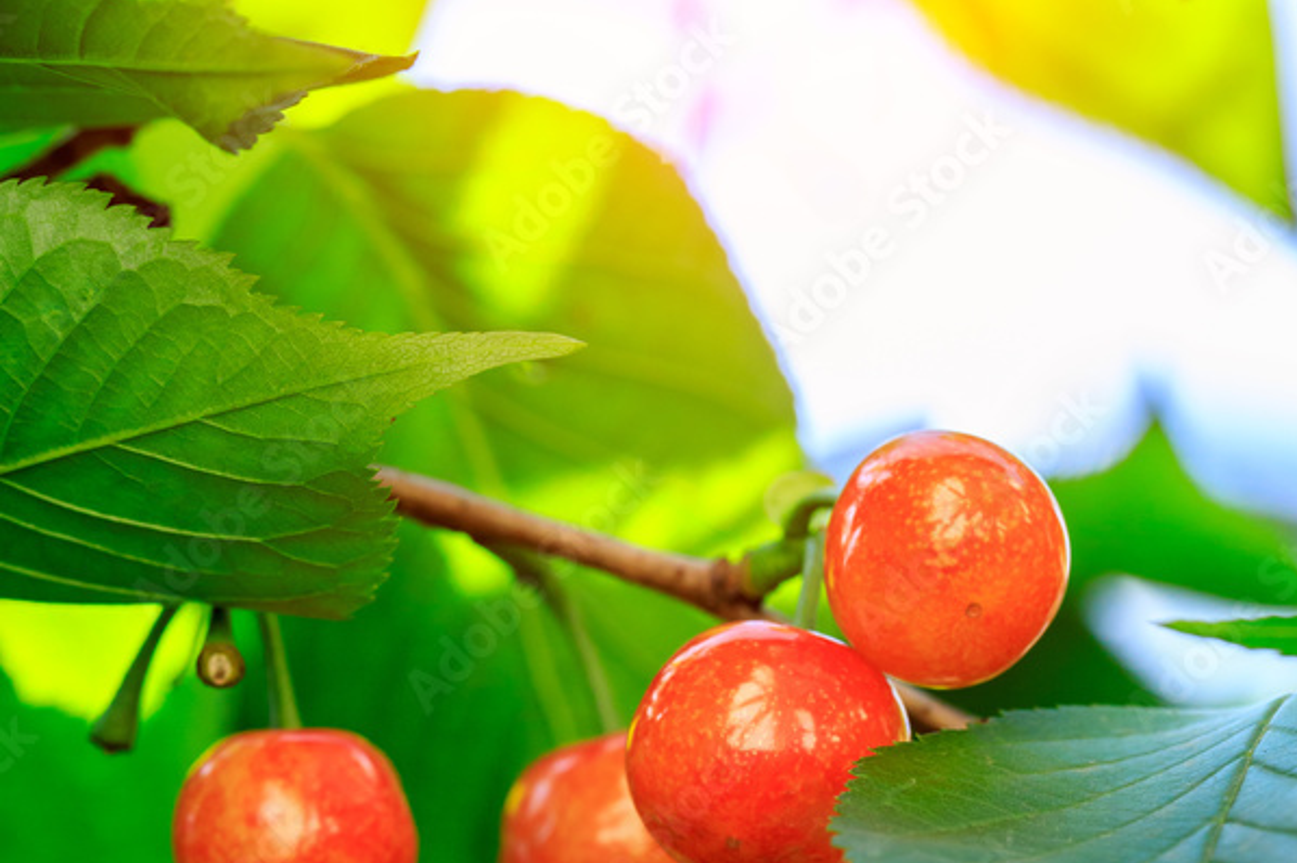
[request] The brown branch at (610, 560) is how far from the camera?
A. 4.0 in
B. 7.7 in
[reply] B
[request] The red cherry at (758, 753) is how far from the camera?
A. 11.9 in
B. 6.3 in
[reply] B
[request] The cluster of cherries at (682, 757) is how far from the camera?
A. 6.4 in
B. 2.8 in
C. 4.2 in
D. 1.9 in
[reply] A
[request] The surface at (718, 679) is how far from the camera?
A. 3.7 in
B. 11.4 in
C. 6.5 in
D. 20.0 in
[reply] C
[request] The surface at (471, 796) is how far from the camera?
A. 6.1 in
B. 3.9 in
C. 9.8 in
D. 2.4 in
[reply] C
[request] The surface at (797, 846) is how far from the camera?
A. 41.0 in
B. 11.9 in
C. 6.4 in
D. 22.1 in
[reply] C
